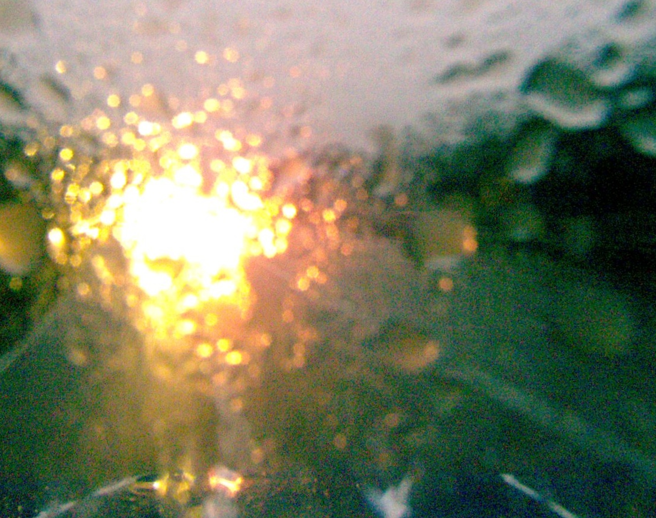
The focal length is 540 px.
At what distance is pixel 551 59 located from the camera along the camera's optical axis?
47030 mm

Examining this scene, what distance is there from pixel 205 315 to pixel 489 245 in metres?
14.0

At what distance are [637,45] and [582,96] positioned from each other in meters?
5.43

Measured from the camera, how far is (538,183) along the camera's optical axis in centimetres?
5752

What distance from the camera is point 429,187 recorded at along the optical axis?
246 ft

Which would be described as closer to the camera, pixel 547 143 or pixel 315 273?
pixel 315 273

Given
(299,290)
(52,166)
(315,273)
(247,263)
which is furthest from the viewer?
(52,166)

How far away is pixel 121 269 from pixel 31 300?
378 centimetres

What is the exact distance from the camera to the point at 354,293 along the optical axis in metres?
9.75

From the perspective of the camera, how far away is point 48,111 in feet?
186

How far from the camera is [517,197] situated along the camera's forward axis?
156 ft

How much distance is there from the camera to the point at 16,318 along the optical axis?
22.3ft

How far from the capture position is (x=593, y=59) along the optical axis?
153ft

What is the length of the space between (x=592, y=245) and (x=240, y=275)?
918 centimetres

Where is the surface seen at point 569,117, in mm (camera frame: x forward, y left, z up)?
(46030, -18507, 11424)

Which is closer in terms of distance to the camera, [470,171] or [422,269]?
[422,269]

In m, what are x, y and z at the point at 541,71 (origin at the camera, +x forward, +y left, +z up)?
(47.27, -17.11, 15.64)

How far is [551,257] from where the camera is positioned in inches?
633

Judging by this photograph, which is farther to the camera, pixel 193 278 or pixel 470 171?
pixel 470 171

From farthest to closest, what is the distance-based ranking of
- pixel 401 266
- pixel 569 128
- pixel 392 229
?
pixel 569 128
pixel 392 229
pixel 401 266

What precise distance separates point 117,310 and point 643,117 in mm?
45370

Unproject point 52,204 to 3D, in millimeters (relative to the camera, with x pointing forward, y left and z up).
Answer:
(39979, 22016, 4218)

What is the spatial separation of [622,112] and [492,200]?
10749 mm
